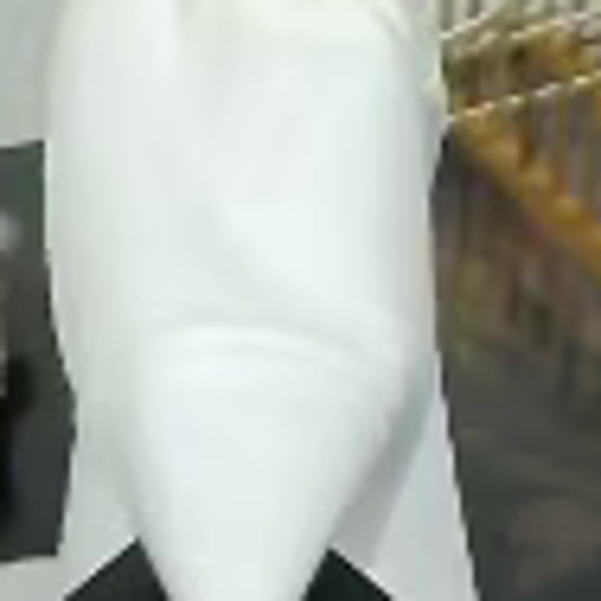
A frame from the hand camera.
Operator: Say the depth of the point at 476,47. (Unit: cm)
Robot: Estimated at 125.6 centimeters.
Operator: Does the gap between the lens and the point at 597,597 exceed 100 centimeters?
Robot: Nope
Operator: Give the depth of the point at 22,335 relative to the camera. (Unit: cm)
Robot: The depth is 92.8 centimeters.
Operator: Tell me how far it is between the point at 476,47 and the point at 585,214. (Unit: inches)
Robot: About 10.4 inches apart.
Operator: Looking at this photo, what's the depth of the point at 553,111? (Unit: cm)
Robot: Its depth is about 117.9 centimeters.
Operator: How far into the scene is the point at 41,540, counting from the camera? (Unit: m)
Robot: Maybe 0.761 meters.
